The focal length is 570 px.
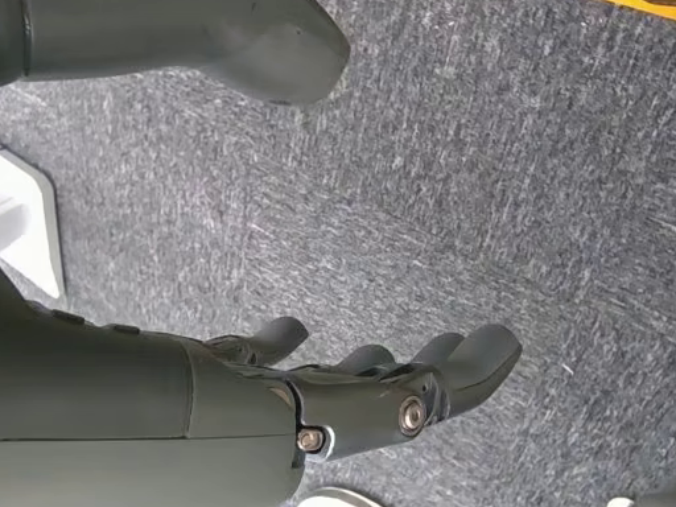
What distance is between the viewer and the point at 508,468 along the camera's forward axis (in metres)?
0.930

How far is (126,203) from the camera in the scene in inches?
50.04

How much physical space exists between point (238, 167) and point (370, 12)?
0.376 meters

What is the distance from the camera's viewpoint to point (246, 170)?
102.2cm

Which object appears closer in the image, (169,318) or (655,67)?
(655,67)

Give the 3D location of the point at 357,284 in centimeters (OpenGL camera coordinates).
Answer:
(3.4, -5.4, -97.4)

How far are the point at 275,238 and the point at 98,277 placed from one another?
657 millimetres

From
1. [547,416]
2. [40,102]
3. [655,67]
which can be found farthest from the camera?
[40,102]

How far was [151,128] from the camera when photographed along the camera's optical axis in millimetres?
1129

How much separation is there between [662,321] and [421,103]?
1.388 feet

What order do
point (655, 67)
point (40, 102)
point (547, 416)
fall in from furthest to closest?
1. point (40, 102)
2. point (547, 416)
3. point (655, 67)

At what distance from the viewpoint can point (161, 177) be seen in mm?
1165

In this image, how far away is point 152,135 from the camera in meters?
1.133

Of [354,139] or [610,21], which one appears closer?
[610,21]

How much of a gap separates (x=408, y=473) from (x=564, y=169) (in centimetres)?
66.6

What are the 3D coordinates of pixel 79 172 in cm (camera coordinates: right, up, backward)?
(-58.8, 18.4, -132.6)

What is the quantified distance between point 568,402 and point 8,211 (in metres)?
1.322

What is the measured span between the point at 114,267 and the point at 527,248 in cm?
102.4

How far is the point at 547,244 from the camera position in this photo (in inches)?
29.64

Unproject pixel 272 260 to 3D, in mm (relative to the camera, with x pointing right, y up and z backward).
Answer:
(-121, -15, -1072)

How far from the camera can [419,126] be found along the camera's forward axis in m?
0.799

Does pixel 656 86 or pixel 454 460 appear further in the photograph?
pixel 454 460

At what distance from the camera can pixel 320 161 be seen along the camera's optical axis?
92.2cm
